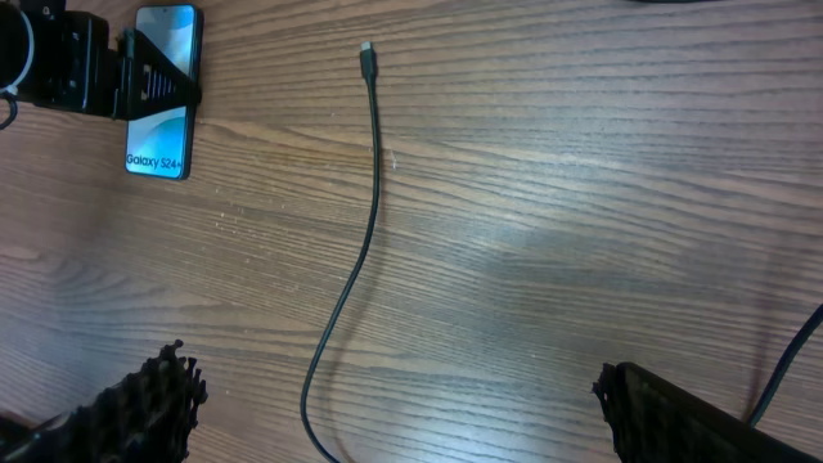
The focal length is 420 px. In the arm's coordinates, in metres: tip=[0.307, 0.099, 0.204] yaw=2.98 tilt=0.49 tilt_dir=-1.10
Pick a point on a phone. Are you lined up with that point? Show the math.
Phone: pixel (161, 133)
Spot straight below the gripper: (499, 267)
Error right in the image ≈ -0.307 m
Error up in the image ≈ 0.111 m
Image right, in the arm's axes = (cos(yaw), sin(yaw)) = (cos(2.98), sin(2.98)) = (-0.987, 0.161)
Image up, in the arm's axes = (-sin(yaw), cos(yaw)) = (-0.161, -0.987)
Move = error right * image right + error up * image up = -0.307 * (-0.987, 0.161) + 0.111 * (-0.161, -0.987) = (0.285, -0.159) m
New position = tip + move = (0.307, 0.099) + (0.285, -0.159) = (0.592, -0.060) m
Distance to move = sqrt(0.285^2 + (-0.159)^2) = 0.326 m
Lined up (within 0.02 m)? 0.326 >= 0.02, so no
